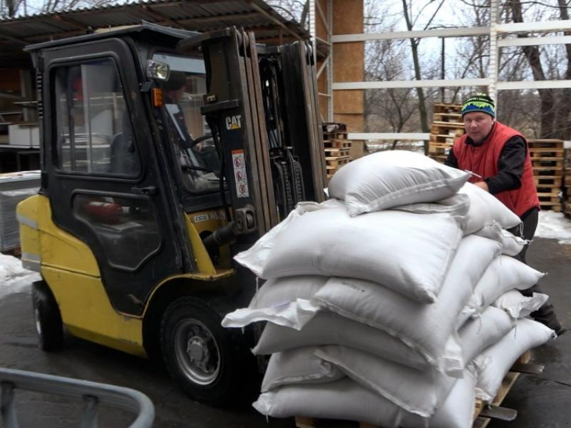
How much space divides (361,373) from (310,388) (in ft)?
0.95

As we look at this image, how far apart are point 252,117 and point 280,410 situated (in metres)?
1.57

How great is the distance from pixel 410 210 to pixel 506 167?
4.48 feet

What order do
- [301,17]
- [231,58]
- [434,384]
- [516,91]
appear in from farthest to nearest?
[301,17], [516,91], [231,58], [434,384]

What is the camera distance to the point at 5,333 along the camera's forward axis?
5023 mm

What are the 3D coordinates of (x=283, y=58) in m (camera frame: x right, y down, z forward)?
(-0.01, -1.01, 3.74)

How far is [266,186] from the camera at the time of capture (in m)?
3.29

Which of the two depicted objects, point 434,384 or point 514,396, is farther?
point 514,396

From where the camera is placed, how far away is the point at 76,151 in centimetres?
379

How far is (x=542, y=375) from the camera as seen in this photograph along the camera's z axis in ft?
12.5

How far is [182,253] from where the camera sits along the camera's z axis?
3301 mm

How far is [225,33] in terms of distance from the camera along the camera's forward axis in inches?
121

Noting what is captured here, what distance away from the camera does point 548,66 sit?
1128 centimetres

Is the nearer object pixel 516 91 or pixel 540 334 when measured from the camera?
pixel 540 334

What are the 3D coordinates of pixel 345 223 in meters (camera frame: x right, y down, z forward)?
(0.27, 0.04, 2.57)

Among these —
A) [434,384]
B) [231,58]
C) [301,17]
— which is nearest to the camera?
[434,384]

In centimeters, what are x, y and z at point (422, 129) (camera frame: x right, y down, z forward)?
(355, -218, 1491)

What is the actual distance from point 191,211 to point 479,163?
202 centimetres

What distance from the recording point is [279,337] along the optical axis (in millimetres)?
2654

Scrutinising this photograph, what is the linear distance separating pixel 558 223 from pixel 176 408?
7.05 meters

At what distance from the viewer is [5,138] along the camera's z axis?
13203mm

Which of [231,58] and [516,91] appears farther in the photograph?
[516,91]

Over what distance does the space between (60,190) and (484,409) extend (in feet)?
9.65
